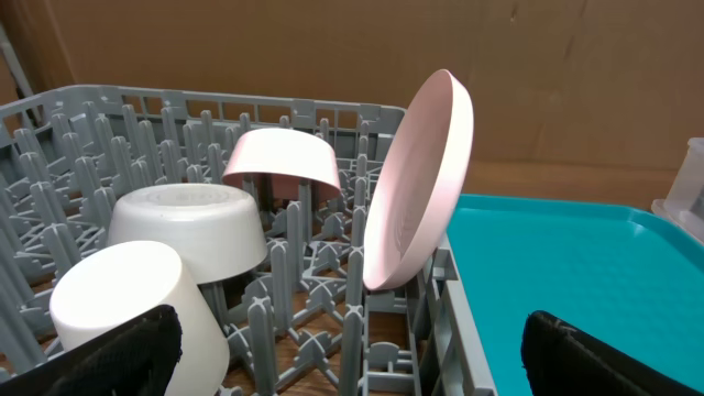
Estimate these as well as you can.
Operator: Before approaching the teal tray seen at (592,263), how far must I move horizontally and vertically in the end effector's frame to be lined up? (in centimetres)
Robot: Right: 26.2 centimeters and down: 16.2 centimeters.
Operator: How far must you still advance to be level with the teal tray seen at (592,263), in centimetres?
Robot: 24.7 centimeters.
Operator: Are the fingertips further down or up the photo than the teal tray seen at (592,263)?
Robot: Down.
